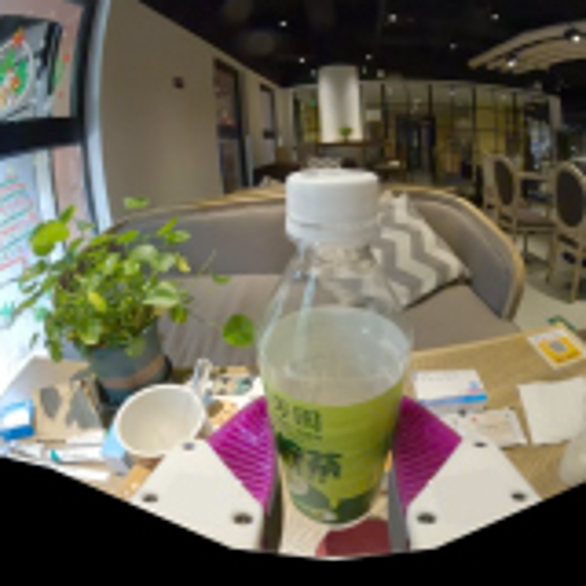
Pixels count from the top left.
Prompt: Check whether the camera can see a potted green plant.
Response: Yes

Prompt: Please report the distance between the lens and the white cup. Answer in cm. Write absent for anything that's not in the picture.
Response: Around 26.7 cm

Prompt: Which is farther out, the surface at [272, 60] or the wooden table at pixel [536, 463]? Write absent for anything that's not in the picture.
Response: The surface at [272, 60]

Prompt: is the camera less than 70 cm away from the card at pixel [554, 412]
Write absent for anything that's not in the picture.
Response: Yes

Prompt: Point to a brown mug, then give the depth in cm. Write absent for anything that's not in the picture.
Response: absent

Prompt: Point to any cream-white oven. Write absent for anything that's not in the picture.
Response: absent

